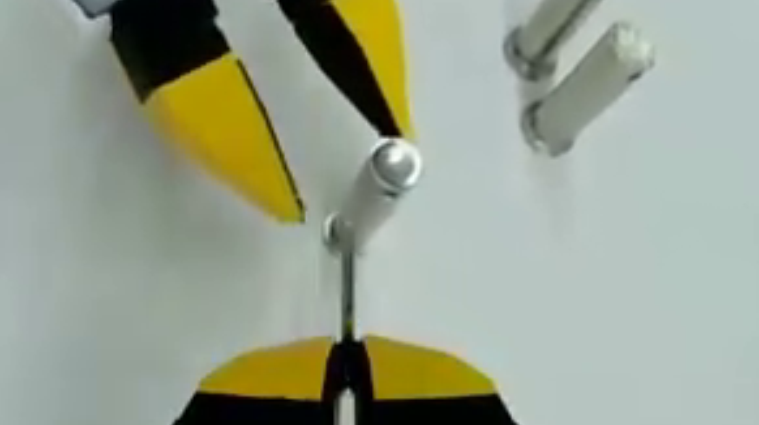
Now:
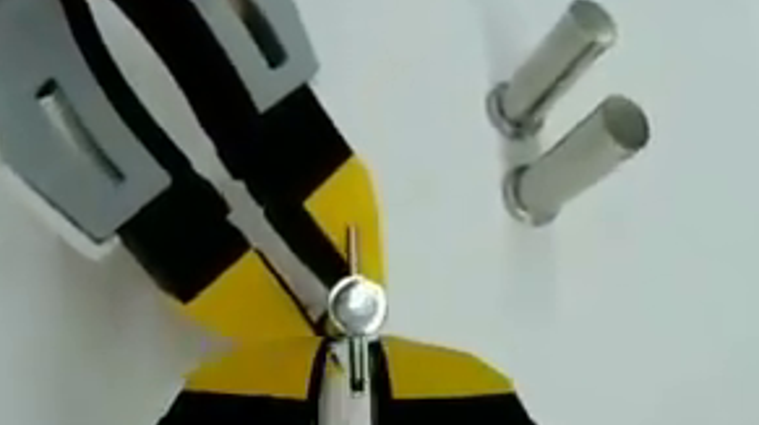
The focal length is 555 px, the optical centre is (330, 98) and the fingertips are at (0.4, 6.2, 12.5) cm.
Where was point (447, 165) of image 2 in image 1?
[470, 106]
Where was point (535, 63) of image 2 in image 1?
[547, 5]
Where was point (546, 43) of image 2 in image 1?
out of view
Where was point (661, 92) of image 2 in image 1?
[664, 42]
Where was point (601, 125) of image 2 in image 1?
[608, 49]
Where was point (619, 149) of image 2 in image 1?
[626, 71]
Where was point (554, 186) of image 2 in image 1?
[567, 114]
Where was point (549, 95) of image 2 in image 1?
[560, 35]
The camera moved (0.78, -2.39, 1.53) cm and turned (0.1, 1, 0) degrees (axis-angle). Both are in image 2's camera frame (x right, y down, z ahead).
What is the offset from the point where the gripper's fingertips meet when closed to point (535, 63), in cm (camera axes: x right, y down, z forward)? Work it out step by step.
In image 1: (547, 5)
Lens distortion: too large to triangulate
Estimated depth ≈ 19.3 cm
Right of the camera ≈ 7.5 cm
Down from the camera ≈ -1.3 cm
Offset = (right, down, depth) - fingertips = (7.5, -1.3, 19.3) - (0.4, 6.2, 12.5) = (7.1, -7.5, 6.8) cm
Would the fingertips close on that exact spot? no
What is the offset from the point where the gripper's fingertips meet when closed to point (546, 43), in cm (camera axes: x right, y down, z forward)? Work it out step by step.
In image 1: out of view, so can't triangulate
Estimated depth ≈ 18.7 cm
Right of the camera ≈ 7.7 cm
Down from the camera ≈ -2.0 cm
Offset = (right, down, depth) - fingertips = (7.7, -2.0, 18.7) - (0.4, 6.2, 12.5) = (7.3, -8.2, 6.2) cm
Would the fingertips close on that exact spot? no
